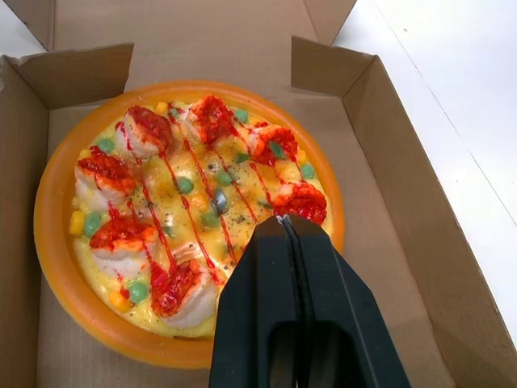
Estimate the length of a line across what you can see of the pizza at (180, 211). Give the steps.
Physical size ~ 13.3 cm
Edges: (92, 288), (281, 126)
Size in the image = sqrt((281 - 92)**2 + (288 - 126)**2) = 249 px
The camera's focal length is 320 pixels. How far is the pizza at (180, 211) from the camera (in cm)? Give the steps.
Depth = focal length * physical size / size in the image = 320 * 13.3 / 249 = 17.1 cm
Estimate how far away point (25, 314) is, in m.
0.142
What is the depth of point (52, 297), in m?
0.156
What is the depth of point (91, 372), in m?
0.147
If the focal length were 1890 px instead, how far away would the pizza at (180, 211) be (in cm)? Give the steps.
Depth = focal length * physical size / size in the image = 1890 * 13.3 / 249 = 101.0 cm
